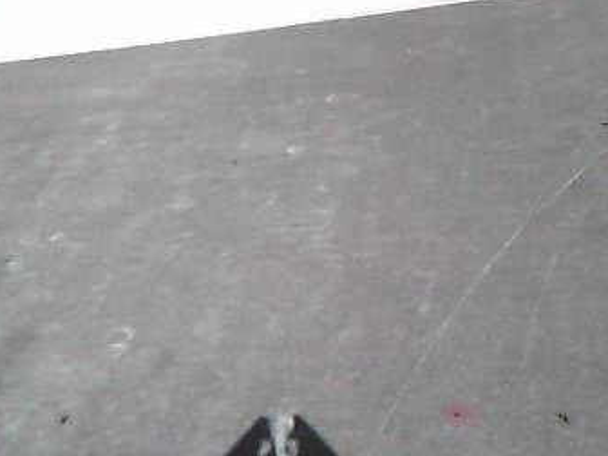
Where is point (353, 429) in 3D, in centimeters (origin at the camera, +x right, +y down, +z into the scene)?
(1.8, 7.5, 29.8)

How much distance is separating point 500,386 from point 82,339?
19.0cm

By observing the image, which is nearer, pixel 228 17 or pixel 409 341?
pixel 409 341

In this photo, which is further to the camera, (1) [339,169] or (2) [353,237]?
(1) [339,169]

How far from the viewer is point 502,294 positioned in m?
0.356

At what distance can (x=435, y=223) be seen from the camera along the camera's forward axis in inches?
16.37

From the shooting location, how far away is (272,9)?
77.2 cm

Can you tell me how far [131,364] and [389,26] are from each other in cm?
45.7

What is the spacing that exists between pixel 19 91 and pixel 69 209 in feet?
0.895

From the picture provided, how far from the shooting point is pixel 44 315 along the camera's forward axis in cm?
39.8

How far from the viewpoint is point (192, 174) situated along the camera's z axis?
51.4 centimetres

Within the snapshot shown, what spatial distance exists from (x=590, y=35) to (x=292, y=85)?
0.722ft

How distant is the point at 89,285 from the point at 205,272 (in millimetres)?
62

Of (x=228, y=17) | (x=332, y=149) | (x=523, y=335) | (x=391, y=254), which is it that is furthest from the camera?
(x=228, y=17)

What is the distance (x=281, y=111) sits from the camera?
0.585 metres

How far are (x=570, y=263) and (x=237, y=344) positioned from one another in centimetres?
15.2

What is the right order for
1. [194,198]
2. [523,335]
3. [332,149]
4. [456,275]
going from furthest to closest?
1. [332,149]
2. [194,198]
3. [456,275]
4. [523,335]

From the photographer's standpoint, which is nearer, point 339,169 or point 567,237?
point 567,237

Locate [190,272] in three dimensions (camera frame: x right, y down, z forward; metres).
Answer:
(-0.058, 0.023, 0.412)

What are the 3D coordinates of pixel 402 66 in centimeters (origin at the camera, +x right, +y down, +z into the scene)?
(7.4, -12.1, 62.4)

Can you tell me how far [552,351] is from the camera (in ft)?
1.043

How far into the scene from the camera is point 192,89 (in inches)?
25.81

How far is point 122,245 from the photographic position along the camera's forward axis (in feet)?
1.474
